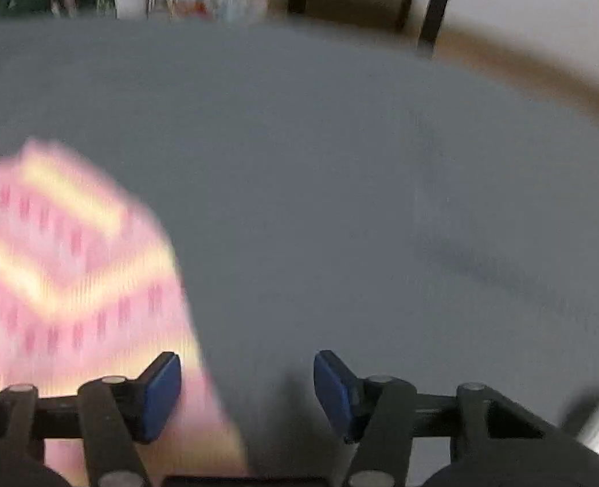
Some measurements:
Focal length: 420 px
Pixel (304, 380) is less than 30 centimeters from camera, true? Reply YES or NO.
YES
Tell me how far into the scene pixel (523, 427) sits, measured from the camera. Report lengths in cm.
About 7.5 centimeters.
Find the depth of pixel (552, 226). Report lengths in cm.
Around 27.6 centimeters.
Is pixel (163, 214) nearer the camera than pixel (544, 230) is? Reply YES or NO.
YES
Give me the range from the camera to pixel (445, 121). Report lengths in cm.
I'd estimate 31.5 centimeters.
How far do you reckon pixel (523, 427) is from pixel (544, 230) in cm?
Straight line: 24.0 centimeters.
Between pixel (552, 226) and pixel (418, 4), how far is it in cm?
That's roughly 132.5 centimeters.
